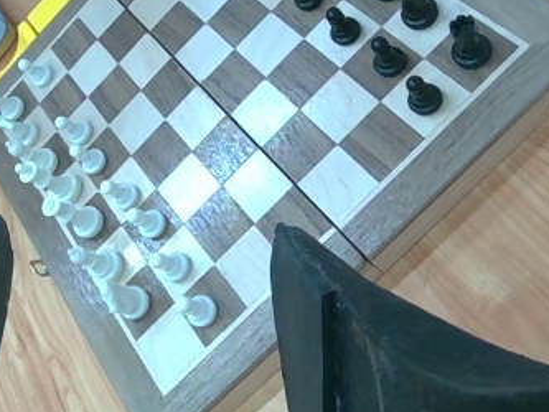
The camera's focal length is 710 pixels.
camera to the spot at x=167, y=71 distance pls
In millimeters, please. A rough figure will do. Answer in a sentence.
As far as I can tell, the spot at x=167, y=71 is 423 mm from the camera.
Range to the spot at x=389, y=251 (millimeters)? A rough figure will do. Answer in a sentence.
The spot at x=389, y=251 is at a depth of 345 mm.
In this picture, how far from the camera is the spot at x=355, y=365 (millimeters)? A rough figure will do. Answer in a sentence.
The spot at x=355, y=365 sits 86 mm from the camera.
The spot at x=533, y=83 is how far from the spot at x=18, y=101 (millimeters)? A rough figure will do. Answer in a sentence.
The direct distance between the spot at x=18, y=101 and the spot at x=533, y=83 works out to 321 mm.
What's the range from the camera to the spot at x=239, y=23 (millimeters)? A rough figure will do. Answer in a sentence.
The range from the camera to the spot at x=239, y=23 is 411 mm.
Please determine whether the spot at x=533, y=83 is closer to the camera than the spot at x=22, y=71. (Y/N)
Y
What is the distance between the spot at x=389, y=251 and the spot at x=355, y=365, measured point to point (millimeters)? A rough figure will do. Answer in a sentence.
The straight-line distance between the spot at x=389, y=251 and the spot at x=355, y=365 is 262 mm.
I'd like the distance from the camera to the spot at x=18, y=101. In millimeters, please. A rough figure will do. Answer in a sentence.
In this image, the depth of the spot at x=18, y=101 is roughly 468 mm.
